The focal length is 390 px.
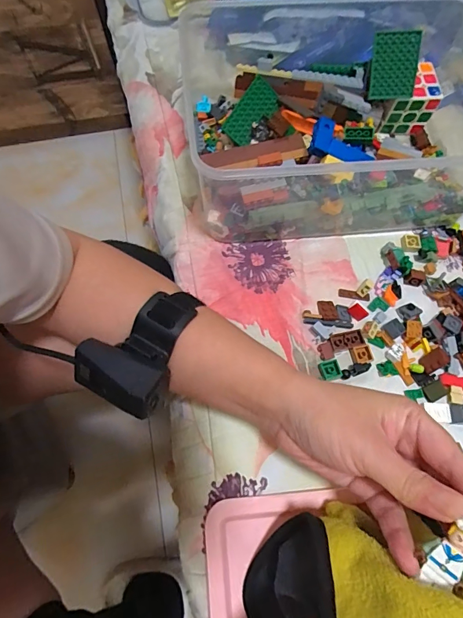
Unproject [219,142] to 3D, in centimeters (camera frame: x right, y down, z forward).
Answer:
(-1.4, -19.3, 44.4)

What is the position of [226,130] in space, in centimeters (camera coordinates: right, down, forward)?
(-0.5, -20.1, 42.8)

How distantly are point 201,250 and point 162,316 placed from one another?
141 millimetres

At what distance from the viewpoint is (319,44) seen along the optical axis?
453 millimetres

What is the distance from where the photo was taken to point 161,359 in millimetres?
286

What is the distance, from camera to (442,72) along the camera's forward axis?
45.2 cm

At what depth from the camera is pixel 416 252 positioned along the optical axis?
0.41 meters

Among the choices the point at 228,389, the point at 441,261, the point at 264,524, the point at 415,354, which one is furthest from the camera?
the point at 441,261

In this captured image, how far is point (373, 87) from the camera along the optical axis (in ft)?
1.38

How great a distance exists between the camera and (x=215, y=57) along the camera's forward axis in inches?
20.18

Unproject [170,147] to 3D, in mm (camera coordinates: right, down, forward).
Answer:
(-74, -195, 462)

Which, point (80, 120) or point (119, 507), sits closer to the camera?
point (119, 507)

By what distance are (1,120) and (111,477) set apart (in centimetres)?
92.3

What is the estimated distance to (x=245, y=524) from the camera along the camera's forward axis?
318 millimetres

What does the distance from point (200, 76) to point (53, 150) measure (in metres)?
0.76

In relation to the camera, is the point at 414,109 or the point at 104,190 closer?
the point at 414,109

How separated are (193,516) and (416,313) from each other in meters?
0.28

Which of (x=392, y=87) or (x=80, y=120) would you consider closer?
(x=392, y=87)

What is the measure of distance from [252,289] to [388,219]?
171mm

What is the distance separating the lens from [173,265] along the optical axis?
1.322 ft

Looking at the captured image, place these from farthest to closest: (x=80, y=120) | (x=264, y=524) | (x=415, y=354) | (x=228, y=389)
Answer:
(x=80, y=120) > (x=415, y=354) > (x=264, y=524) > (x=228, y=389)

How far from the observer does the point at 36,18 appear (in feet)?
2.58

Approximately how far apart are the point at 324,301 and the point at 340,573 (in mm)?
226
